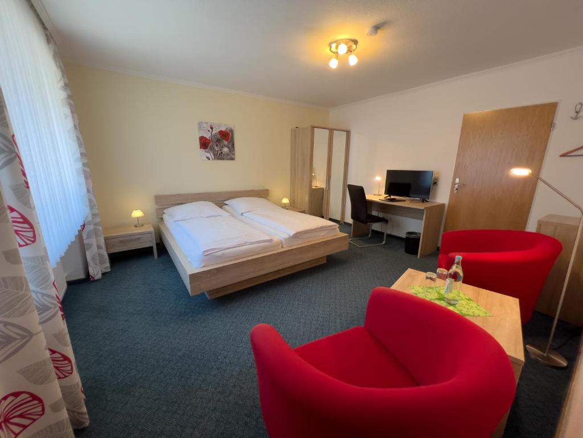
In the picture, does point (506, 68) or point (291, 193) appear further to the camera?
point (291, 193)

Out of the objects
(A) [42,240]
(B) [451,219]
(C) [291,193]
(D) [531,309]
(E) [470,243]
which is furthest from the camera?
(C) [291,193]

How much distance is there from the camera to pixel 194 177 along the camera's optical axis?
3543 millimetres

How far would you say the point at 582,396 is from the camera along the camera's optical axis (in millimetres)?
848

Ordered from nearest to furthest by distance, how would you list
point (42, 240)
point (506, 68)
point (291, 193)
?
1. point (42, 240)
2. point (506, 68)
3. point (291, 193)

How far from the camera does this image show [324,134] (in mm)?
4281

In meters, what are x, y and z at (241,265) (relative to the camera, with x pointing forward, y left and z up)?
(2.10, 0.46, -0.43)

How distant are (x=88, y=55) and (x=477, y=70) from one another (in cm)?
449

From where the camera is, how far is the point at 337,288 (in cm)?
241

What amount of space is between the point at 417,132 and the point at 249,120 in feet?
8.79

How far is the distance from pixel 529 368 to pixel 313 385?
1.90 meters

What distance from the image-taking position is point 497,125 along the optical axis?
2775 mm

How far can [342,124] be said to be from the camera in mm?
4648

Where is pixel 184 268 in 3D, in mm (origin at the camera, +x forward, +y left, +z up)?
(1988, 932, -428)

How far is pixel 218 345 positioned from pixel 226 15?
2.52m

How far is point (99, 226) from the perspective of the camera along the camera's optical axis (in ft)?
8.33

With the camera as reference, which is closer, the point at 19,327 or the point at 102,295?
the point at 19,327

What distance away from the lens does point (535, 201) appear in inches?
102

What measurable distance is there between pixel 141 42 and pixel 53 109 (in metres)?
1.00

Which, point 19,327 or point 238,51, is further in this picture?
point 238,51

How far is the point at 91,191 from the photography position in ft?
8.06

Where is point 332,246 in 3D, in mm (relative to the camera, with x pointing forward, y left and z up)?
(2758, -490, -326)

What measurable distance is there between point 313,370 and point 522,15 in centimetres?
281
